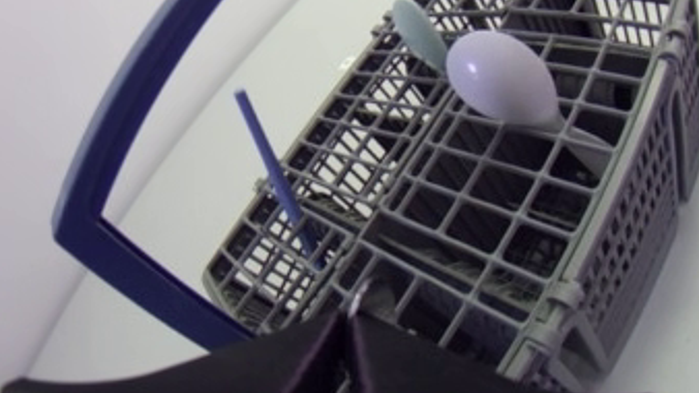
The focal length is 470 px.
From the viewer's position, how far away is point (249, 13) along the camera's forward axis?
2.236 feet

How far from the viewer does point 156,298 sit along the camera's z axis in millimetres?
117

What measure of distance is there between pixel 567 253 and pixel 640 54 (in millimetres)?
77

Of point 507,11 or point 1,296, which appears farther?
point 1,296

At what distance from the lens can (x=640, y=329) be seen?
187 mm

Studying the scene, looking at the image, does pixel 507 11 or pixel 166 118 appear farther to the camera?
pixel 166 118

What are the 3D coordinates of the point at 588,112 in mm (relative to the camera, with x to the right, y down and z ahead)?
(76, -27, 134)

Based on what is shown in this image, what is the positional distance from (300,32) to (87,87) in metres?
0.314

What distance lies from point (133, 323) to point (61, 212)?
433mm

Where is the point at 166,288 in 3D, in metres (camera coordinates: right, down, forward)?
(-0.050, 0.025, 0.119)

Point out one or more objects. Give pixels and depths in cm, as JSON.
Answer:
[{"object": "white spoon", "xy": [505, 75], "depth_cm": 12.7}]

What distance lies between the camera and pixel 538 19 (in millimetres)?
171

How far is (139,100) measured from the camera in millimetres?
102

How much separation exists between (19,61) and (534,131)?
65.1cm

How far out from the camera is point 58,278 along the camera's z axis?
2.049 feet

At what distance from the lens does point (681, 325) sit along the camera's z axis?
175 millimetres

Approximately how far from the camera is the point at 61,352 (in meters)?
0.560

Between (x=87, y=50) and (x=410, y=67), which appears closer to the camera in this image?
(x=410, y=67)
